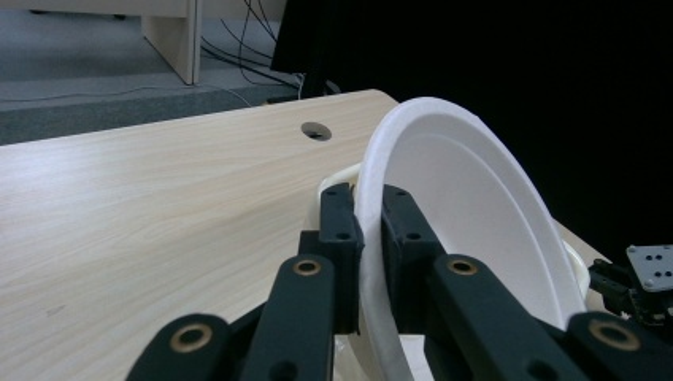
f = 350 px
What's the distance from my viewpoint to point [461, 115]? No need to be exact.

About 18 cm.

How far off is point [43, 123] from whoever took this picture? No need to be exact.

About 122 cm.

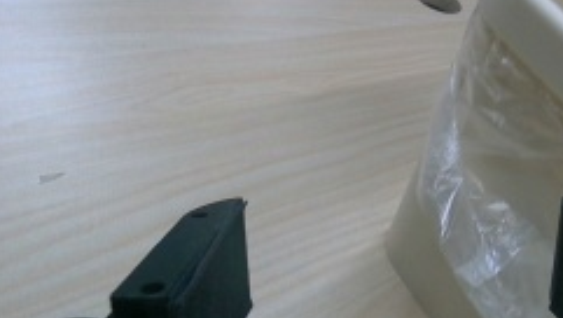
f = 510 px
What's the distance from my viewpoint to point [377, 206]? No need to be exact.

About 28 cm.

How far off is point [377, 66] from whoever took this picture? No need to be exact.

About 38 cm.

